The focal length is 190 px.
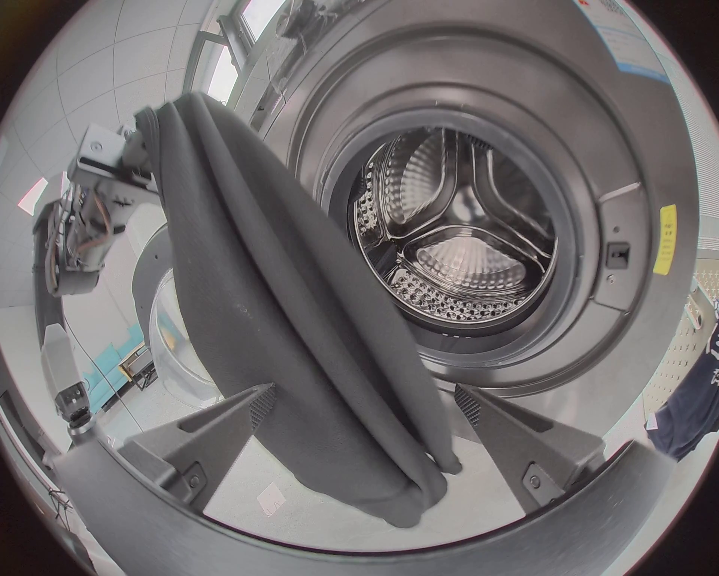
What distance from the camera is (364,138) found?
0.17 m

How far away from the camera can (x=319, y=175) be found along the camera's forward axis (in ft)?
0.77

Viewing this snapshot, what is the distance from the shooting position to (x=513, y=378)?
20.0 cm

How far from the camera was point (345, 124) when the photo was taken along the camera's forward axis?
0.17 meters

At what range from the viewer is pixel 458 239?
445mm

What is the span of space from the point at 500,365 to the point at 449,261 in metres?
0.33

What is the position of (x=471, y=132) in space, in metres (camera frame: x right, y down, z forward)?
(0.084, -0.116, 0.110)

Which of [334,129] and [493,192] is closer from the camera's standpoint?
[334,129]

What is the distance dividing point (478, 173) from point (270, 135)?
1.290ft

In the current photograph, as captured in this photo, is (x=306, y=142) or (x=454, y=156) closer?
(x=306, y=142)

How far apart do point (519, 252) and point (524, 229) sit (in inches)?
2.16

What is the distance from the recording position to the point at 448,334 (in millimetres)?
305

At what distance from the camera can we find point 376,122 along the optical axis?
0.15 meters

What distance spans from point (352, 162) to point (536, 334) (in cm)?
27.6

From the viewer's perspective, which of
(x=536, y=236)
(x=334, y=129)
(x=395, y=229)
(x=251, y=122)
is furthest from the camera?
(x=395, y=229)

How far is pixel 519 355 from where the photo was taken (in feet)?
0.59

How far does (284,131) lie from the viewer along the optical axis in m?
0.21

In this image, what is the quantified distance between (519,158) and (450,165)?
329 mm

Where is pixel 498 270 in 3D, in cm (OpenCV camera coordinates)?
(33.3, -3.9, 40.5)

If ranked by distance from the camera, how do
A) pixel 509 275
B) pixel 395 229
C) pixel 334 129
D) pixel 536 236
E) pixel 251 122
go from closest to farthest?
pixel 334 129 → pixel 251 122 → pixel 536 236 → pixel 509 275 → pixel 395 229

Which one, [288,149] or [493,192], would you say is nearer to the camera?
[288,149]

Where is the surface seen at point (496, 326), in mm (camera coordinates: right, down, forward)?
(198, 58, 244)

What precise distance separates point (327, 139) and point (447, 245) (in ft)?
1.28
